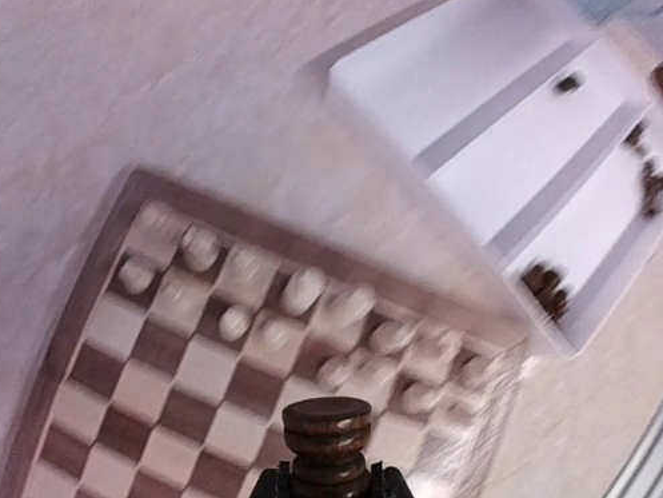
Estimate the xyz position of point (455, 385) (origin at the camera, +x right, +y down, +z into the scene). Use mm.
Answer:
(76, 83, 274)

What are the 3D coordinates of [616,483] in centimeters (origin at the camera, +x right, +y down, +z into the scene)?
(22.8, 18.6, 29.5)

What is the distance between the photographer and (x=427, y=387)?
0.889 ft

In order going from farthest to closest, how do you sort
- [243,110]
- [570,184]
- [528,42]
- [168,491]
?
[528,42], [570,184], [243,110], [168,491]

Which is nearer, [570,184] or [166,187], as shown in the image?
[166,187]

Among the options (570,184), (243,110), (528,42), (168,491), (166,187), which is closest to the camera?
(168,491)

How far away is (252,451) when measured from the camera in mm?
251

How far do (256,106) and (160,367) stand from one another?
0.19 m

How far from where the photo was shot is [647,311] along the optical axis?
32.9cm

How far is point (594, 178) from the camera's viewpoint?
0.35m

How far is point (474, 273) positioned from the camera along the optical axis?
30.8 cm

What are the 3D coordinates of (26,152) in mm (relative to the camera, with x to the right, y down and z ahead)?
(-227, -72, 296)

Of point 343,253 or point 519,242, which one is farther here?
point 519,242

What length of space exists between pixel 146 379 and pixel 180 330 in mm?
36

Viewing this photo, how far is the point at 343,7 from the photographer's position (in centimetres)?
35.1

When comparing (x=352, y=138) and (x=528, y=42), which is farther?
(x=528, y=42)

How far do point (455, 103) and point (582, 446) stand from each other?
0.28 m

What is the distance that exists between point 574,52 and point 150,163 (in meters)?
0.38

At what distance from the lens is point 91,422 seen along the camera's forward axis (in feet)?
0.80

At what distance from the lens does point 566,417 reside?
0.30 metres

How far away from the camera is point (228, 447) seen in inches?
9.85

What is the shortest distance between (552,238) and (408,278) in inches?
5.14

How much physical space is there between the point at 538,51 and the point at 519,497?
364mm
